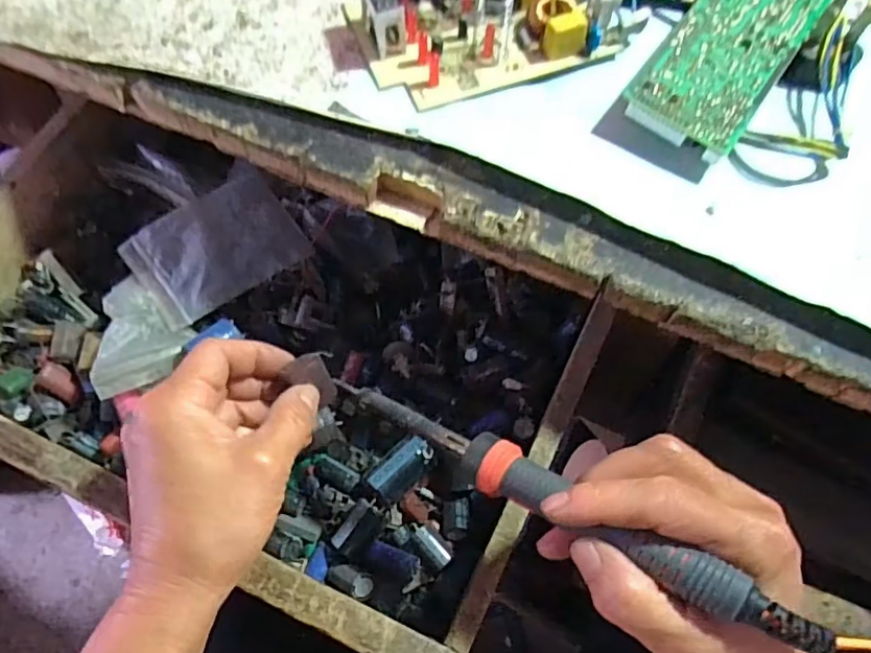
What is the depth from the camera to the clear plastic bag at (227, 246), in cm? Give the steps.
Opposite edges: (145, 287), (283, 204)
Real size parallel to the image plane ≈ 10.2 cm
Apparent size = √((283 - 145)² + (287 - 204)²) = 161 px
Focal length ≈ 620 px
Depth = focal length × real size / apparent size = 620 × 10.2 / 161 = 39.3 cm
